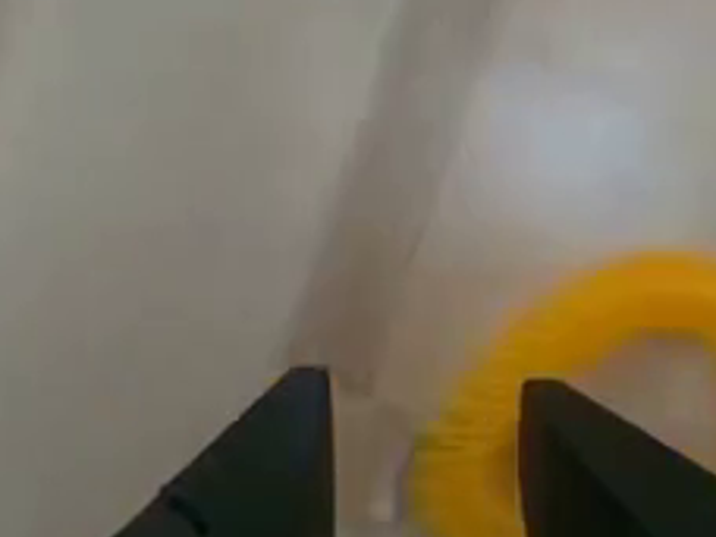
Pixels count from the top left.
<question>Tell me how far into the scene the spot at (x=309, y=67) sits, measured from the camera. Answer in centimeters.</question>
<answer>12.3 centimeters</answer>
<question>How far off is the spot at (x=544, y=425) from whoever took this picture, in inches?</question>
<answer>3.7 inches</answer>
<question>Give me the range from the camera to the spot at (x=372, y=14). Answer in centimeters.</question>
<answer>12.3 centimeters</answer>
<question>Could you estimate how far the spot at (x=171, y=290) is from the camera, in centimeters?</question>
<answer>12.6 centimeters</answer>
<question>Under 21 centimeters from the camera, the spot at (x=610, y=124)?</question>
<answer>Yes</answer>
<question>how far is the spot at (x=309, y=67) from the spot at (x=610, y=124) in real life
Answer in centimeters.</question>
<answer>3.8 centimeters</answer>
